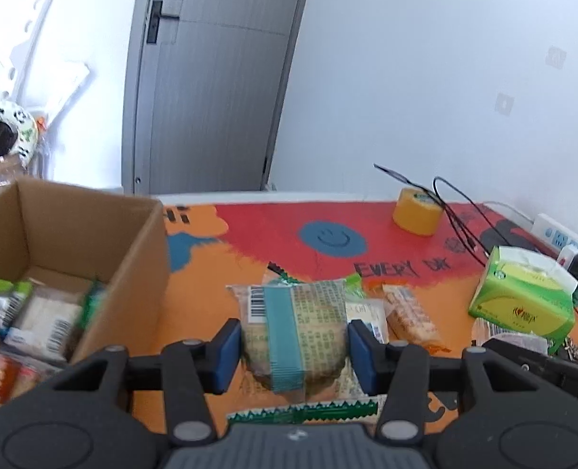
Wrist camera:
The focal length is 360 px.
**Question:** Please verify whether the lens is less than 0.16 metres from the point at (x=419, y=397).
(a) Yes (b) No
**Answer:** a

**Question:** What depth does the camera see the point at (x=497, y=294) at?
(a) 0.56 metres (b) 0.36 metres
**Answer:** b

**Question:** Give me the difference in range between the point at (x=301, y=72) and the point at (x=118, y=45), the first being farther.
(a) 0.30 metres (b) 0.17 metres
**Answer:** a

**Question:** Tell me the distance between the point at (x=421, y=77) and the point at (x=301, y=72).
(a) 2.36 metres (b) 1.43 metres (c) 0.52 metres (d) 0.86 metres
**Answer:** d

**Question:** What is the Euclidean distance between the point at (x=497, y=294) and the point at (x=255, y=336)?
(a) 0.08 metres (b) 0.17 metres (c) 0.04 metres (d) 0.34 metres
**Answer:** d

